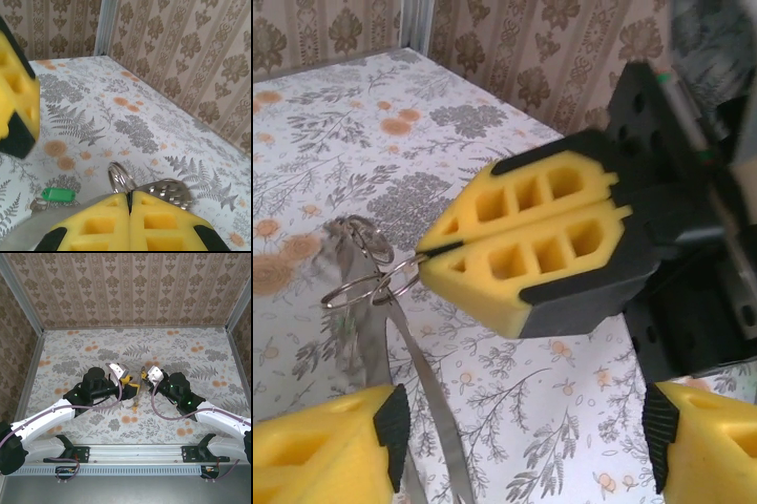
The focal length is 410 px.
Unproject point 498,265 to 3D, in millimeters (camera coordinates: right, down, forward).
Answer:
(-2, 4, 127)

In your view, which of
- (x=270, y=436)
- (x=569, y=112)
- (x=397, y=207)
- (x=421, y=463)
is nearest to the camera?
(x=270, y=436)

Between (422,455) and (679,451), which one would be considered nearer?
(679,451)

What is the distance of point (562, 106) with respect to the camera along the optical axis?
707mm

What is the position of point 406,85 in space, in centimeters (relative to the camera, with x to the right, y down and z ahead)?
(-15.4, -26.2, 64.8)

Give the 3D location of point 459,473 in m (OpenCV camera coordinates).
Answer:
(-0.032, 0.156, 0.287)

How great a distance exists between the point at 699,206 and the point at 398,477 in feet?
0.337

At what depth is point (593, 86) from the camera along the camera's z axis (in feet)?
2.161

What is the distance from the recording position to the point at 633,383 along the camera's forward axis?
0.374m

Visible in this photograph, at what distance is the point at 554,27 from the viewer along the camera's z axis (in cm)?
64.6

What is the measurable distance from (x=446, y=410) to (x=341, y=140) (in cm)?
35.9

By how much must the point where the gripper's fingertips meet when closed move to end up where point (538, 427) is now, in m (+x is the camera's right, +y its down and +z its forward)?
(0.022, 0.106, 0.231)

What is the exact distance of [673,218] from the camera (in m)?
0.112

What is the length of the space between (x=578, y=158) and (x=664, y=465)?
0.281 ft

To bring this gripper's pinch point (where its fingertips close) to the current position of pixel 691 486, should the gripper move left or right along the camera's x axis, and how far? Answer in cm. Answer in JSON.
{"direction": "right", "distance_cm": 2.7}

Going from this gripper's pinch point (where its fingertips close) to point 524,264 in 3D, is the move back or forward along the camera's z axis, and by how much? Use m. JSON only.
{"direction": "forward", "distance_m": 0.025}

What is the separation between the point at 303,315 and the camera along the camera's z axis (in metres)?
0.340

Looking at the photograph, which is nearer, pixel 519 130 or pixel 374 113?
pixel 374 113

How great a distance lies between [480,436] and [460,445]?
16 mm

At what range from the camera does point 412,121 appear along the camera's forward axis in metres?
0.581

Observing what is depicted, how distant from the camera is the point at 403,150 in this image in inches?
20.80

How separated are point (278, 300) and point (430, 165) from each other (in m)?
0.251

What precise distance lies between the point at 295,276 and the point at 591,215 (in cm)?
32.3

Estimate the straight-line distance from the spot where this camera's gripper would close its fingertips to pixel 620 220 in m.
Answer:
0.056

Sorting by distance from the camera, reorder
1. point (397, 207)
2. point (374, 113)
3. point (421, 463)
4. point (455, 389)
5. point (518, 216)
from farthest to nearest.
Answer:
point (374, 113) → point (397, 207) → point (455, 389) → point (421, 463) → point (518, 216)

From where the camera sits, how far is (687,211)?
0.370 ft

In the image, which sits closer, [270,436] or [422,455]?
[270,436]
